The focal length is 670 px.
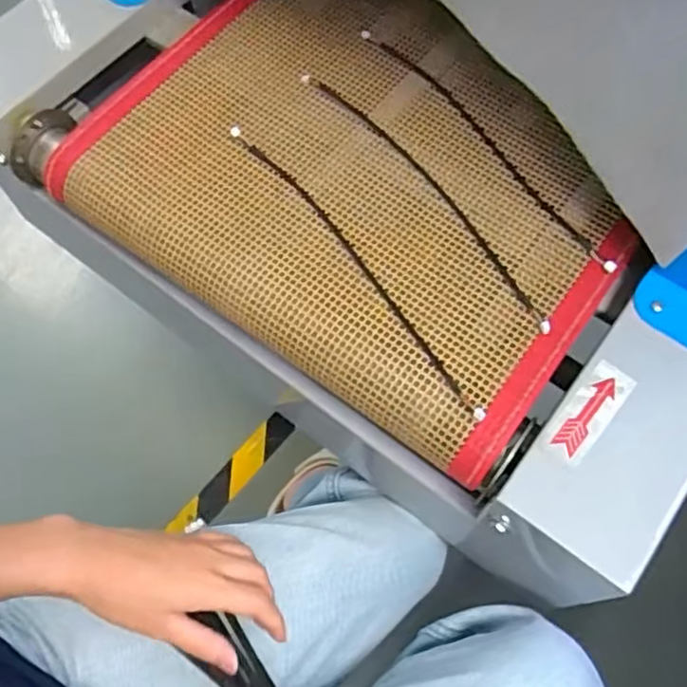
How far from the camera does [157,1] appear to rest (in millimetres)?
556

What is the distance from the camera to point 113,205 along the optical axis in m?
0.492

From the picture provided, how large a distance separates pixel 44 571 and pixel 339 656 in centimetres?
23.6

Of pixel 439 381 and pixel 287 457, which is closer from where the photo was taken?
pixel 439 381

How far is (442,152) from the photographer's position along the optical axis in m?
0.506

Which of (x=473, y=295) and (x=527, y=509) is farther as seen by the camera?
(x=473, y=295)

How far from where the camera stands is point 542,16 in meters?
0.416

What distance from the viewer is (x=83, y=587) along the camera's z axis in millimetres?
379

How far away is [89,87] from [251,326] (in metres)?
0.264

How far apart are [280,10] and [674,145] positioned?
335 mm

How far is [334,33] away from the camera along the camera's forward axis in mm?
549

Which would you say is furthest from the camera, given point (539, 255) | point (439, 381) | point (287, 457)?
point (287, 457)

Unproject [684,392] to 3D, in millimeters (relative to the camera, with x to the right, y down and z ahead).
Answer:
(208, 30, 407)

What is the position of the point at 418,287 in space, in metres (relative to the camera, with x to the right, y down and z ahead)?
(0.051, -0.038, 0.453)

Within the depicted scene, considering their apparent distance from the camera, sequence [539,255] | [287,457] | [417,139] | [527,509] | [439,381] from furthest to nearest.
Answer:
[287,457], [417,139], [539,255], [439,381], [527,509]

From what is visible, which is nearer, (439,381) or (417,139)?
(439,381)

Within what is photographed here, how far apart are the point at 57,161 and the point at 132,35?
0.469 ft

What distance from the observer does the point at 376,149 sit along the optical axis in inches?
19.69

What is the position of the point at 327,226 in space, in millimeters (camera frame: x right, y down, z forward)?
(-11, -83, 473)

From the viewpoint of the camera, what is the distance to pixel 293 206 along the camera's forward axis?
47.9cm

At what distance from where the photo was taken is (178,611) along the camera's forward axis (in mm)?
394

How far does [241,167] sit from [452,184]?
0.157 meters

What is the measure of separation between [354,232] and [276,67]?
0.164m
